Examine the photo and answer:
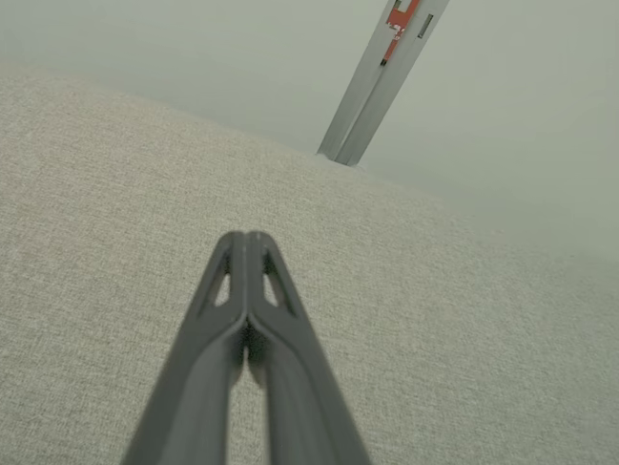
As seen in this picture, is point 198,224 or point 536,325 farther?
point 536,325

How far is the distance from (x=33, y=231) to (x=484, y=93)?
72.4 cm

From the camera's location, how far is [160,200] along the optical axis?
0.315m

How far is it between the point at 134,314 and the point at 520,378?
0.247m

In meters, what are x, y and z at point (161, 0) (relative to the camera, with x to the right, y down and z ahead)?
(-0.217, -0.348, 0.659)

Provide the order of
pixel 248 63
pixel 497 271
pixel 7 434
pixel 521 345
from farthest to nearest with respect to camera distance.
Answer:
1. pixel 248 63
2. pixel 497 271
3. pixel 521 345
4. pixel 7 434

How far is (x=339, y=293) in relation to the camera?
1.030 ft

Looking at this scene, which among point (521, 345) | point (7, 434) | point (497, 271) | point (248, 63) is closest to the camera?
point (7, 434)

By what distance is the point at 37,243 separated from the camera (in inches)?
9.56

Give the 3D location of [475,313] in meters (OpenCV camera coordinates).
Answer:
(0.118, 0.058, 0.358)

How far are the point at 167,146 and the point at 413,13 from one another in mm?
493

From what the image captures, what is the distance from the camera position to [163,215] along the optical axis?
0.993 feet

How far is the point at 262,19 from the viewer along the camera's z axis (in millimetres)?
689

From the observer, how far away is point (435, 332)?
324 mm

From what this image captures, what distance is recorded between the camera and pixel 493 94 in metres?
0.784

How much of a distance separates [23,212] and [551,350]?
0.372 meters

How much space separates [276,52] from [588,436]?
2.022 ft

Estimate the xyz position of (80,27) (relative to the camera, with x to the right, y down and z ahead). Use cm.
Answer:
(-35.3, -32.2, 66.8)

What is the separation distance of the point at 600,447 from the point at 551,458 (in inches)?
1.81

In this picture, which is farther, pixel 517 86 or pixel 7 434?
pixel 517 86

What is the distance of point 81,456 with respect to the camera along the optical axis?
178mm

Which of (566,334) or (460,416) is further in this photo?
(566,334)

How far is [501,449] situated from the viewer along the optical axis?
27.3cm
